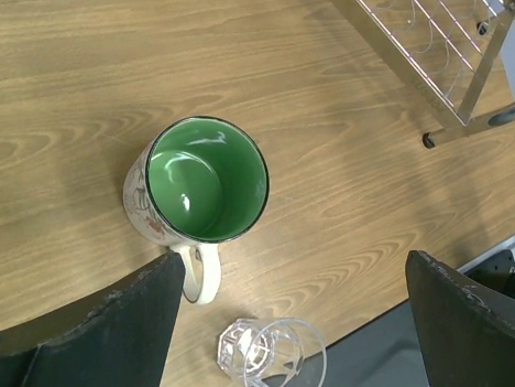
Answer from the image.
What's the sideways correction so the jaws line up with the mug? Left by 9.9 cm
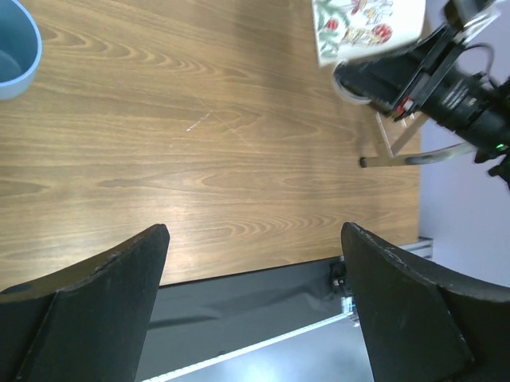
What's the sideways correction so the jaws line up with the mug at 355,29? Right by 10.6 cm
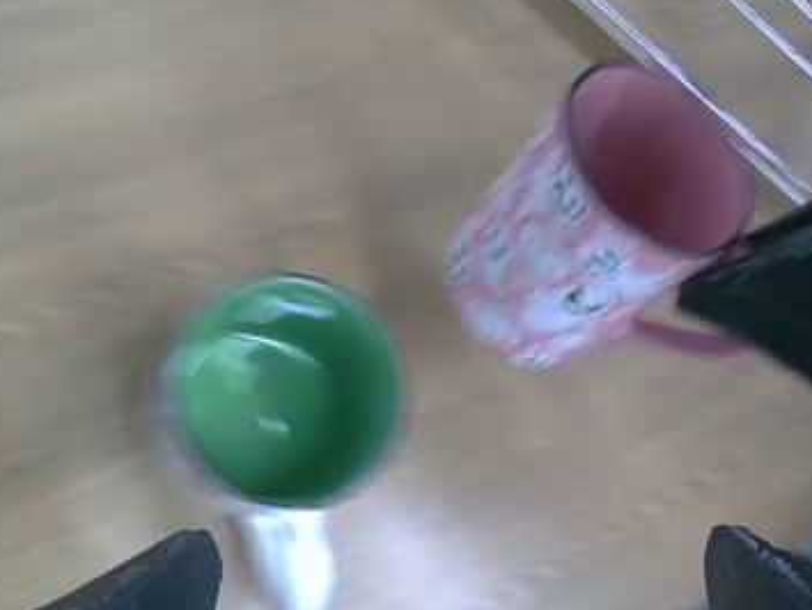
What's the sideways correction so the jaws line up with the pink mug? Right by 3.3 cm
